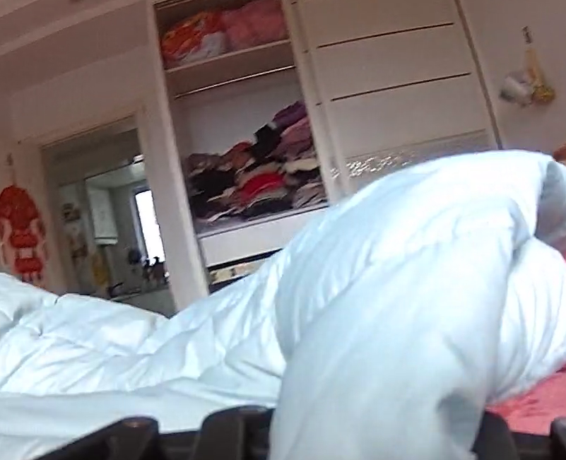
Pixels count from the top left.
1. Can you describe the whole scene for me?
A puffy pale blue-white quilt fills the foreground, with dark gripper parts along the bottom edge. Behind it is a white wardrobe with an open section holding a heap of clothes and some colourful bundles on the shelf above. On the left, a doorway leads to another room with a bright window, and a red decoration hangs on the wall beside it.
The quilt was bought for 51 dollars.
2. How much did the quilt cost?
The quilt cost 51 dollars.
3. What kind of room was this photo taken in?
It looks like a bedroom, seen from low down near the bedding.
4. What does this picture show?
It shows a rumpled pale quilt in front of a partly open white wardrobe piled with folded and heaped clothes.
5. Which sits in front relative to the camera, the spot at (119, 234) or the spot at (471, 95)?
spot at (471, 95)
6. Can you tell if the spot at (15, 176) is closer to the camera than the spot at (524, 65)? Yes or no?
No.
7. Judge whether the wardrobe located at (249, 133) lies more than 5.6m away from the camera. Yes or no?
No.
